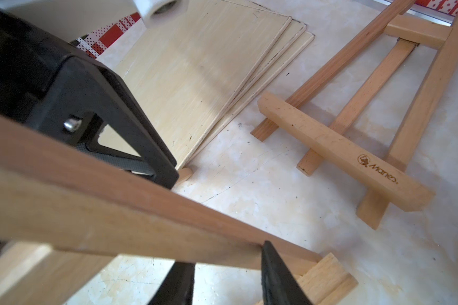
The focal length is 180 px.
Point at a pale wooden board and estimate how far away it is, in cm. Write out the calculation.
Position in the image: (305, 38)
Edge pixels: (205, 138), (310, 32)
Span in the image = √((310 − 205)² + (138 − 32)²) = 149 px
Physical span ≈ 24.5 cm
Depth = focal length × physical span ÷ span in the image = 180 × 24.5 ÷ 149 = 29.6 cm
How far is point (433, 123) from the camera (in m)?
0.21
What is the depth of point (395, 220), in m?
0.20
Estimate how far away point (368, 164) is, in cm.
18.0
